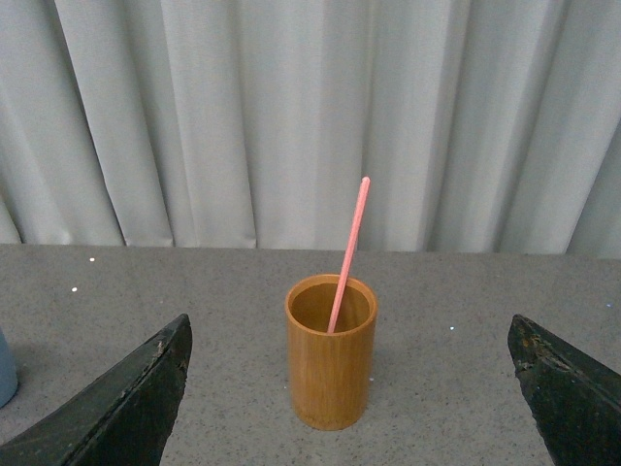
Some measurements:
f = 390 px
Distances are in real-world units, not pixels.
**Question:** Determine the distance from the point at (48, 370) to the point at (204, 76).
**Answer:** Looks like 0.401 m.

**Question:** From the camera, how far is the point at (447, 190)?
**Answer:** About 0.651 m from the camera.

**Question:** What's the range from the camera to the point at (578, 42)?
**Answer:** 0.519 m.

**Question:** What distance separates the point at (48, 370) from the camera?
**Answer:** It's about 0.436 m away.

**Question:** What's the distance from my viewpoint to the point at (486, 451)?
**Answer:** 0.355 m from the camera.

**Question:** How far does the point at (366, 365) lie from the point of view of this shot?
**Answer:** The camera is 0.347 m from the point at (366, 365).

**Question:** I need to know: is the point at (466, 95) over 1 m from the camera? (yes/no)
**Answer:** no

